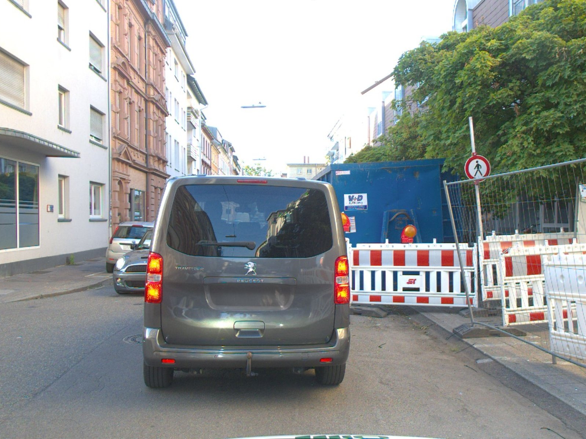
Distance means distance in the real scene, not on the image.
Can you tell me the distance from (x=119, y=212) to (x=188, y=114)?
916 inches

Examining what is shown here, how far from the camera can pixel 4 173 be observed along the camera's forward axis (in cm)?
1858

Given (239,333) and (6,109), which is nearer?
(239,333)

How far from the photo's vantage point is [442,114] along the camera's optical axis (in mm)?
11279

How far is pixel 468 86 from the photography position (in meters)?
9.69

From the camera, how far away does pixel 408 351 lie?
7172 mm

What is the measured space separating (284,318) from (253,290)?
1.12 feet

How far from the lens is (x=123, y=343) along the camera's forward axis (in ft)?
23.8

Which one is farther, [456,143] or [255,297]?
[456,143]

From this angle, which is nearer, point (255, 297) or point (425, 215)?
point (255, 297)

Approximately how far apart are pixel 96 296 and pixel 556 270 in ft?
30.7

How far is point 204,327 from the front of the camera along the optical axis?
491 centimetres

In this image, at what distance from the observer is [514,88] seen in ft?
38.3

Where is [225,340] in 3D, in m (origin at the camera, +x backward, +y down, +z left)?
(-4.83, 0.94, 0.55)

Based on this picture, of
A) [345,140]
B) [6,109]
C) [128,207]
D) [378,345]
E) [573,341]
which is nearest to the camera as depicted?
[573,341]

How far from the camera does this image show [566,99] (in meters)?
8.51

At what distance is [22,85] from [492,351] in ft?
49.8

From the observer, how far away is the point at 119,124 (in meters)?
27.5

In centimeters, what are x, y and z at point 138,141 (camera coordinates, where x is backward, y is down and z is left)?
(-3087, -389, 801)

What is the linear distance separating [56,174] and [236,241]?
16.0 m

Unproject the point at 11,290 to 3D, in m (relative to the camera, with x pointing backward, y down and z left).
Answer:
(-13.15, 1.49, 6.15)

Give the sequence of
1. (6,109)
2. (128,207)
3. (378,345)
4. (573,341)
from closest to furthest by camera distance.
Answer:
1. (573,341)
2. (378,345)
3. (6,109)
4. (128,207)

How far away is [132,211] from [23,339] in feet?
74.8
